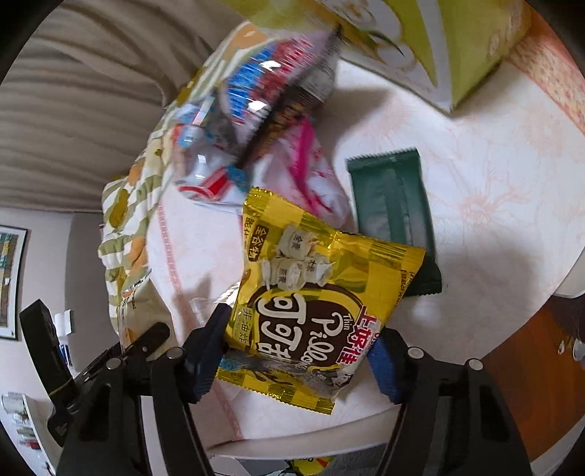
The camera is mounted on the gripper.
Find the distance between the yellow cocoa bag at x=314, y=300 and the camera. 3 inches
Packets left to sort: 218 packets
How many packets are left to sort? There are 218 packets left to sort.
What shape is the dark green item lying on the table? A flat rectangle
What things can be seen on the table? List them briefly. Shiny snack packets, a dark green packet and a yellow-green box or bag
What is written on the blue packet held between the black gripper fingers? The packet in the gripper is yellow and brown, not blue, and it reads "Coco Rolls".
